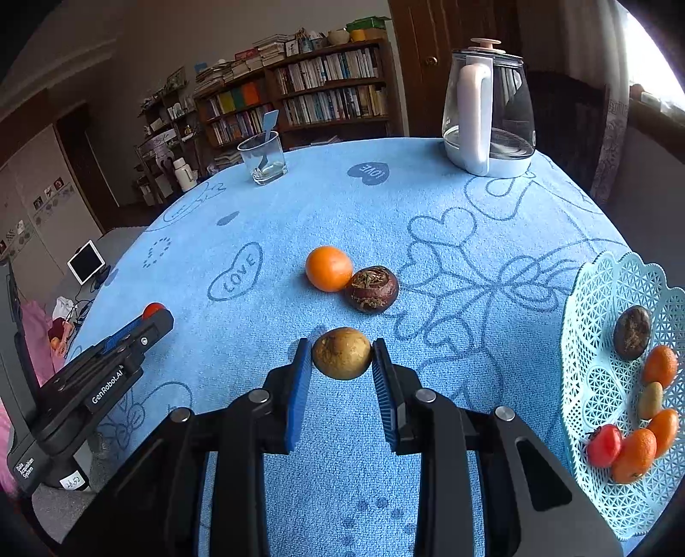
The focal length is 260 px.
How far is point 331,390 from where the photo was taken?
0.538ft

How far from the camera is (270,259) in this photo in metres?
0.266

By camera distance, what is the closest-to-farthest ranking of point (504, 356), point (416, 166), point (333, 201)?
point (504, 356) < point (333, 201) < point (416, 166)

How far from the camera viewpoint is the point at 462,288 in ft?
0.637

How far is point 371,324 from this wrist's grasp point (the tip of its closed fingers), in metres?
0.068

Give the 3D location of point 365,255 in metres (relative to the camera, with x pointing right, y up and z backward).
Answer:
(0.024, 0.023, -0.243)

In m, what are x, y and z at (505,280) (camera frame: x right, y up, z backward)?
(0.139, 0.000, -0.190)

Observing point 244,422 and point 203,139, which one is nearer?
point 244,422

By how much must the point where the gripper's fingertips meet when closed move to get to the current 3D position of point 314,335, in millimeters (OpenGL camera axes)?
(-20, -5, -68)

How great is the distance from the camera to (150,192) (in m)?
2.531

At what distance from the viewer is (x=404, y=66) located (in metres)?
1.223

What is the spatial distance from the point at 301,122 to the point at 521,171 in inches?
67.28

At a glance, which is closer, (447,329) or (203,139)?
(447,329)

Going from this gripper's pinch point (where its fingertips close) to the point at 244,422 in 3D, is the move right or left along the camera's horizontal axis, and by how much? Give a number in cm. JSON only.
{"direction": "left", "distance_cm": 2.8}

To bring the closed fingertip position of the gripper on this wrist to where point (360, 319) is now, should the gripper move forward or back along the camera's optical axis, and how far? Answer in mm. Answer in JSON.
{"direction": "forward", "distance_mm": 69}

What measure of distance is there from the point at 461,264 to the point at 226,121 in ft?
7.525

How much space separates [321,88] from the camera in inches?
53.37

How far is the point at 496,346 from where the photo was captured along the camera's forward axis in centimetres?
15.6

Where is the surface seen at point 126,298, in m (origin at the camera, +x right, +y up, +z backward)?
(-0.287, -0.024, -0.269)

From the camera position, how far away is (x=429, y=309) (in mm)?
190

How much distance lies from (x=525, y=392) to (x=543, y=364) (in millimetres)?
27

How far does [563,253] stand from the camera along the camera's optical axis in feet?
0.625

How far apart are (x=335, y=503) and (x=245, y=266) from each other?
0.232 meters

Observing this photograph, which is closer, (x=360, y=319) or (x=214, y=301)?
(x=360, y=319)

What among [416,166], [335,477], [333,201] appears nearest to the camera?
[335,477]

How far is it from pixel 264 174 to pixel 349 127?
57.39 inches

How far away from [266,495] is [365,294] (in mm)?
155
